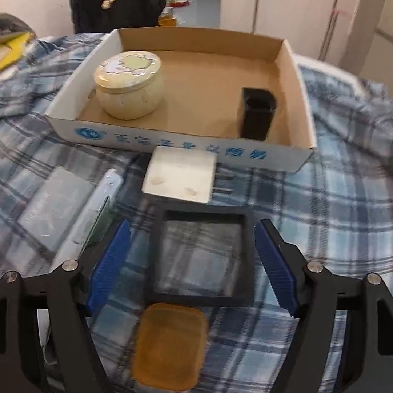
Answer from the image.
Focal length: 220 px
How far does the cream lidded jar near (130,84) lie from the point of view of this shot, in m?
0.184 m.
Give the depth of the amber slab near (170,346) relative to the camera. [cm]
10.9 cm.
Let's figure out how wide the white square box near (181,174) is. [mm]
50 mm.
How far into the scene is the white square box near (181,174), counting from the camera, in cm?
16.3 cm.
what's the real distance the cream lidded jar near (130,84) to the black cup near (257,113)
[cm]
11.3 cm.
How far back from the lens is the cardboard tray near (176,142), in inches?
6.8 in.
